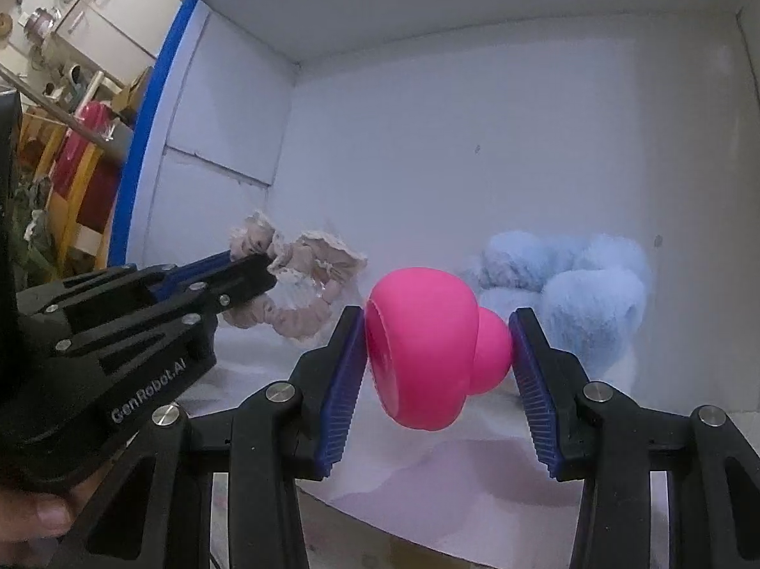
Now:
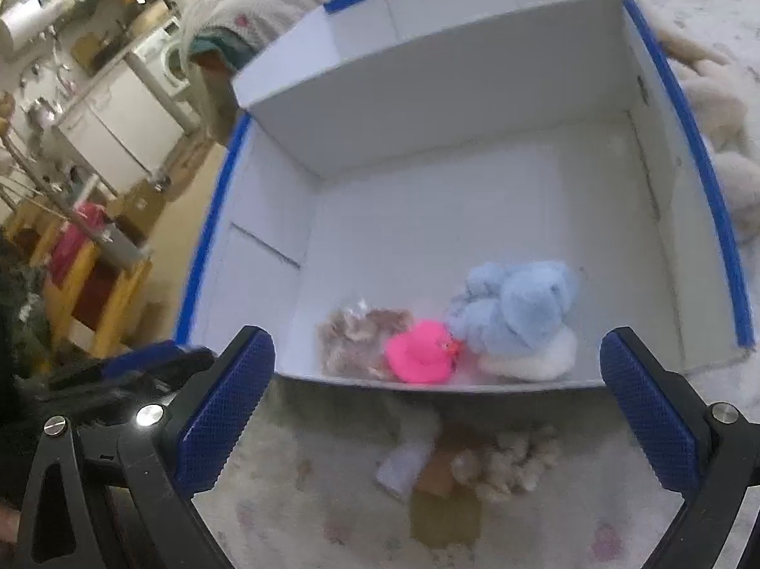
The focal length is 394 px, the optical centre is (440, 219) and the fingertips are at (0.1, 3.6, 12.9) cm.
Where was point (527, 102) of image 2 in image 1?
out of view
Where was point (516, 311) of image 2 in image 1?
[558, 334]
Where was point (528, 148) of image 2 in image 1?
[590, 42]
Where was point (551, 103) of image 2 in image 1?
out of view
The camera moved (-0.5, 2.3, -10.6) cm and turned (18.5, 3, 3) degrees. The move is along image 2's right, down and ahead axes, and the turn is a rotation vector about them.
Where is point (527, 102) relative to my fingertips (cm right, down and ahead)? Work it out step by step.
Same point in image 1: out of view, so can't triangulate
Estimated depth ≈ 30.8 cm
Right of the camera ≈ 7.2 cm
Down from the camera ≈ -9.6 cm
From the fingertips = (right, down, depth) - fingertips = (7.2, -9.6, 30.8) - (0.1, 3.6, 12.9) = (7.1, -13.2, 17.9) cm
Between the fingers? no
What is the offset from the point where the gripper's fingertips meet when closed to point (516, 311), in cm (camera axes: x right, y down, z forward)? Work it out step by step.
Same point in image 1: (558, 334)
Lens distortion: small
Without the rotation = (558, 334) rotated by (-18.5, -3, -3) degrees = (563, 482)
Shift in y = 482 - 311 = 171 px
Pixels from centre = 482 - 219 = 263 px
Depth = (focal length * move down - pixels from centre * move ahead) / shift = (394 * 2.3 - 263 * (-10.6)) / 171 = (906.2 - (-2787.8)) / 171 = 3694 / 171 = 21.6 cm
Right of the camera ≈ 4.3 cm
Down from the camera ≈ 5.2 cm
From the fingertips = (right, down, depth) - fingertips = (4.3, 5.2, 21.6) - (0.1, 3.6, 12.9) = (4.2, 1.6, 8.7) cm
Between the fingers? no
